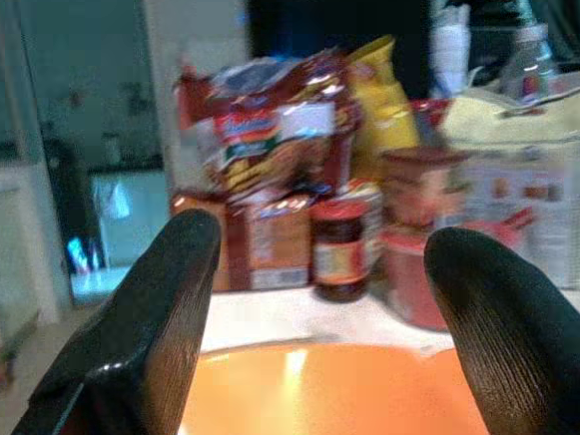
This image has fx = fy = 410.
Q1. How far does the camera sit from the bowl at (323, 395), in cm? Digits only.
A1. 25.7

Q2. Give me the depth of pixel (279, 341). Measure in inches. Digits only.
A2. 15.9

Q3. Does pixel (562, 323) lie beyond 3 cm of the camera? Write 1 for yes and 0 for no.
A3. 1

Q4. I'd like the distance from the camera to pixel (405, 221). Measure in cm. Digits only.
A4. 44.0

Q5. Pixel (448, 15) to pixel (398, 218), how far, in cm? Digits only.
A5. 41.9

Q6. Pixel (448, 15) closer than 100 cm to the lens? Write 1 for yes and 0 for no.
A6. 1

